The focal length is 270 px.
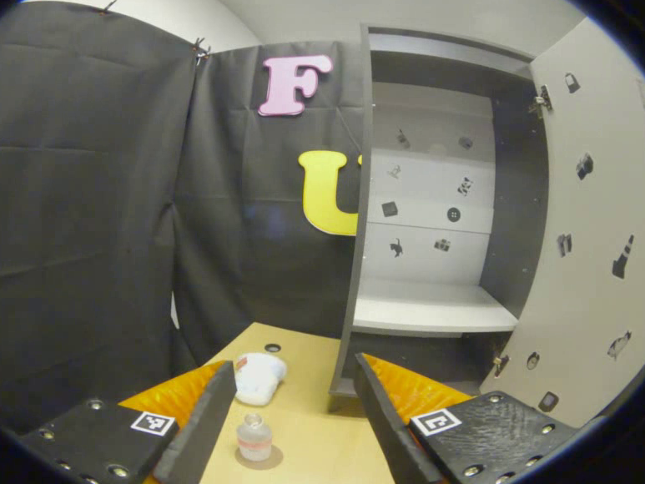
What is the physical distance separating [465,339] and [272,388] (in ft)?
1.92

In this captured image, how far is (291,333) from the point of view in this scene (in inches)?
39.22

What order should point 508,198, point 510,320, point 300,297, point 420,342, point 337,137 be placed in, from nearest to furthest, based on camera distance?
point 510,320 < point 508,198 < point 420,342 < point 337,137 < point 300,297

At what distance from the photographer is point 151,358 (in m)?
0.85

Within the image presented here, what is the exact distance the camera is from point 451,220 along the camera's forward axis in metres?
0.68

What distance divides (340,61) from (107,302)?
135.4 centimetres

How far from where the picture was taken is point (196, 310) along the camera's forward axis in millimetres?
1039

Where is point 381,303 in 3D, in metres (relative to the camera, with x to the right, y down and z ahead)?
(0.131, 0.152, 0.559)

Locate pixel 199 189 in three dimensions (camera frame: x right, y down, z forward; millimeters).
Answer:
(-483, -232, 949)

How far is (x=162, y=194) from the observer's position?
0.90 metres

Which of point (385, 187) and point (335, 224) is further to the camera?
point (335, 224)

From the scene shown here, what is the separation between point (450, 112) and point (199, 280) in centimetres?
113.8

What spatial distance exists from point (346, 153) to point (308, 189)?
0.20 m

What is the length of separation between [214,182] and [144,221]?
1.054 feet

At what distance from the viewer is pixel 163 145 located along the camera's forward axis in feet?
2.78

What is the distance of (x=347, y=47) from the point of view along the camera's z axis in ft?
2.65

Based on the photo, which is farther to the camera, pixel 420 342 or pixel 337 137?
pixel 337 137

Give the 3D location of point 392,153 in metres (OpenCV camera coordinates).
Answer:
(0.197, -0.269, 0.675)

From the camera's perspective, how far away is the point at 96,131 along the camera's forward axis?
555 millimetres

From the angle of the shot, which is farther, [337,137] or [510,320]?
[337,137]

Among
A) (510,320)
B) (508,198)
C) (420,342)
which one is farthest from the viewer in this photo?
(420,342)

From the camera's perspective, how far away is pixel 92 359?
0.59 meters

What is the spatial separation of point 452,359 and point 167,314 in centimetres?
107.3
